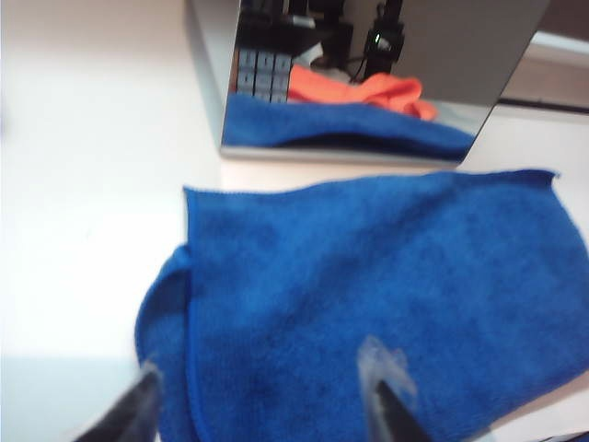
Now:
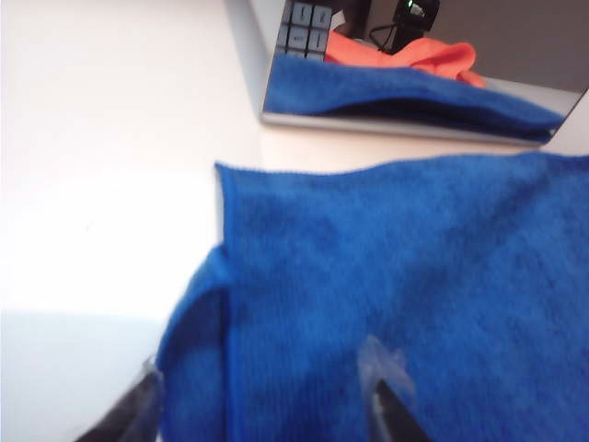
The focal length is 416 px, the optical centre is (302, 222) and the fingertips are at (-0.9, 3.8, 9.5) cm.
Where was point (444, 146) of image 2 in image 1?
[372, 168]
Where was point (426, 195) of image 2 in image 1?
[345, 206]
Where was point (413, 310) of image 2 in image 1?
[330, 288]
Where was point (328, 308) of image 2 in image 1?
[264, 285]
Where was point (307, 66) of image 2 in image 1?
[263, 108]
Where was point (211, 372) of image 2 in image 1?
[176, 328]
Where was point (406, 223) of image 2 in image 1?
[326, 226]
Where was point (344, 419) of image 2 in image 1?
[270, 356]
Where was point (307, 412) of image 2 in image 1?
[243, 351]
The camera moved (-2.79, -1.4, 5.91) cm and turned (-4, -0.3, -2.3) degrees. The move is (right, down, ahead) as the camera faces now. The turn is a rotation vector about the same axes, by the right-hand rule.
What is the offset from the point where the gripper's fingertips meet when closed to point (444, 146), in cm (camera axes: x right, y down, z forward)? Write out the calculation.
Match in image 1: (372, 168)
Lens distortion: small
With the camera's turn undone = (372, 168) rotated by (4, 0.3, 2.3) degrees = (378, 141)
Parallax in x = 378 - 444 = -66 px
Pixels from centre = 378 - 302 = 76 px
Depth = (focal length * move right - pixels from centre * move ahead) / parallax = (416 * (-2.79) - 76 * 5.91) / (-66) = (-1160.64 - 449.16) / (-66) = -1609.8 / (-66) = 24.4 cm
Right of the camera = (x - centre x) * depth / focal length = (444 - 302) * 24.4 / 416 = 8.3 cm
Down from the camera = (y - centre y) * depth / focal length = (146 - 222) * 24.4 / 416 = -4.5 cm
Offset = (right, down, depth) - fingertips = (8.3, -4.5, 24.4) - (-0.9, 3.8, 9.5) = (9.2, -8.3, 14.9) cm
Would closing now pinch that exact spot? no
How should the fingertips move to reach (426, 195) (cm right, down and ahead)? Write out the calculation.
Match in image 1: (345, 206)
Lens distortion: small
With the camera's turn undone = (345, 206) rotated by (4, 0.3, 2.3) degrees = (349, 179)
Parallax in x = 349 - 426 = -77 px
Pixels from centre = 349 - 302 = 47 px
Depth = (focal length * move right - pixels from centre * move ahead) / parallax = (416 * (-2.79) - 47 * 5.91) / (-77) = (-1160.64 - 277.77) / (-77) = -1438.41 / (-77) = 18.7 cm
Right of the camera = (x - centre x) * depth / focal length = (426 - 302) * 18.7 / 416 = 5.6 cm
Down from the camera = (y - centre y) * depth / focal length = (195 - 222) * 18.7 / 416 = -1.2 cm
Offset = (right, down, depth) - fingertips = (5.6, -1.2, 18.7) - (-0.9, 3.8, 9.5) = (6.5, -5.0, 9.2) cm
Would closing now pinch that exact spot? no
